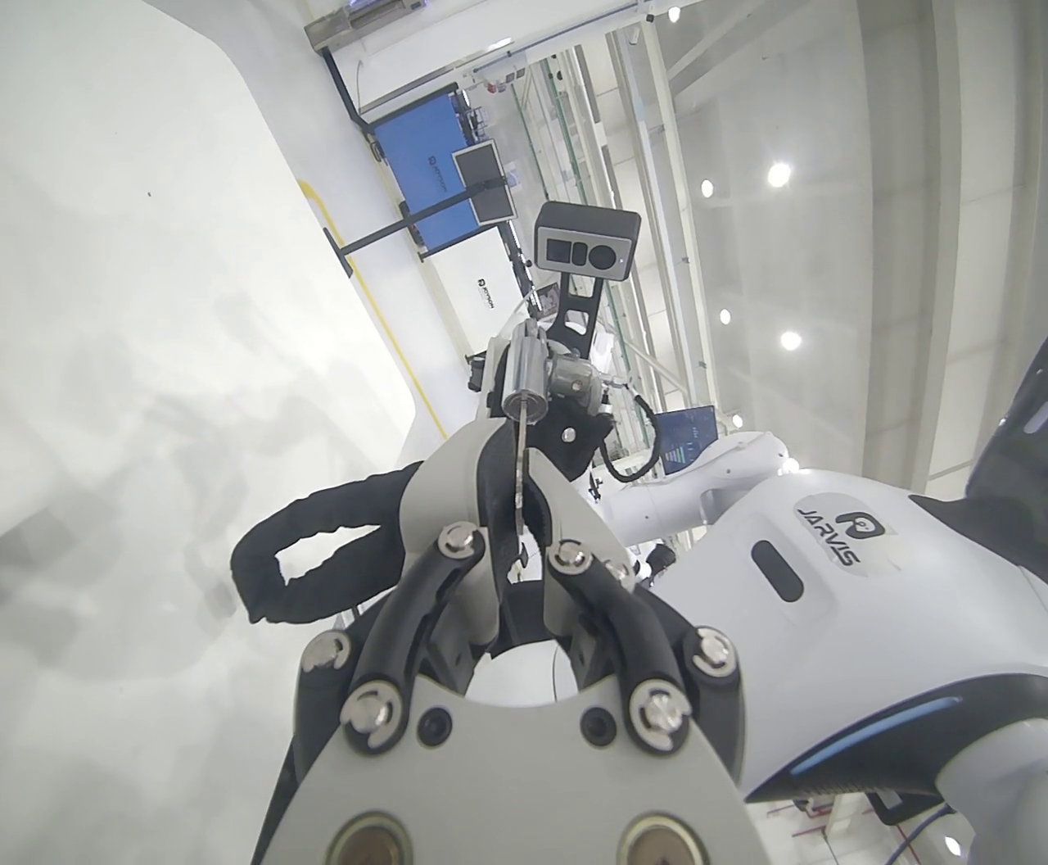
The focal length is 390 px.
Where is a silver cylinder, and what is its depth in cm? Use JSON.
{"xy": [526, 391], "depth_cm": 16.3}
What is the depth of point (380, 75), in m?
3.178
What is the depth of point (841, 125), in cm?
310.8
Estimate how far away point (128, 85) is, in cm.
30.0
